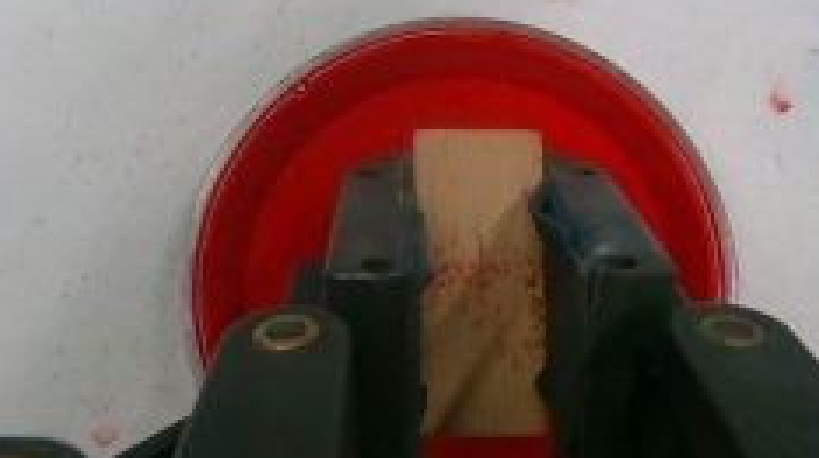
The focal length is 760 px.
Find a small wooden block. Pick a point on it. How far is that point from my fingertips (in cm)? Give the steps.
Where the fingertips would meet: at (464, 236), depth ≈ 10.8 cm
Small wooden block: at (477, 166), depth ≈ 9.8 cm
Ahead = object depth - fingertip depth = 9.8 - 10.8 = -1.0 cm
Right of the fingertips ≈ 0.1 cm
Down from the fingertips ≈ -0.9 cm
Total distance = √(ahead² + right² + down²) = √((-1.0)² + 0.1² + (-0.9)²) = 1.3 cm
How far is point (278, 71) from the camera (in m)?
0.125
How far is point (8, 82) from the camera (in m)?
0.125
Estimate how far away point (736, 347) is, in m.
0.075
